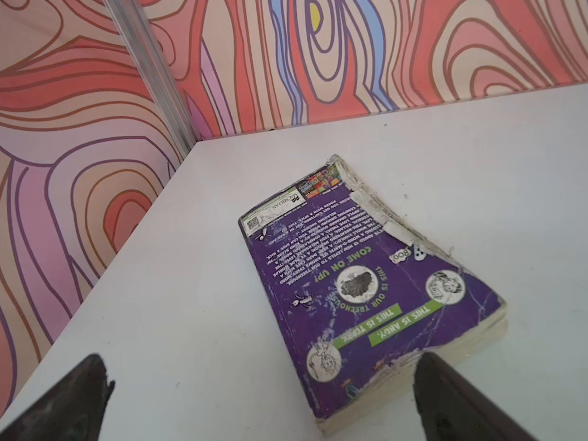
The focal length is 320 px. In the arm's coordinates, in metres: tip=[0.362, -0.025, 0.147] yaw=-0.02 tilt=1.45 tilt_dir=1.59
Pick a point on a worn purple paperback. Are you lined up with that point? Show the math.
Worn purple paperback: at (369, 298)
Where the gripper would land if lowered vertically: below the image
Error right in the image ≈ 0.051 m
Error up in the image ≈ 0.094 m
Image right, in the arm's axes = (cos(yaw), sin(yaw)) = (cos(-0.02), sin(-0.02)) = (1.000, -0.020)
Image up, in the arm's axes = (-sin(yaw), cos(yaw)) = (0.020, 1.000)
Move = error right × image right + error up × image up = 0.051 × (1.000, -0.020) + 0.094 × (0.020, 1.000) = (0.053, 0.093) m
New position = tip + move = (0.362, -0.025) + (0.053, 0.093) = (0.415, 0.068) m
Distance to move = √(0.053² + 0.093²) = 0.107 m
Lined up (within 0.02 m)? 0.107 ≥ 0.02, so no
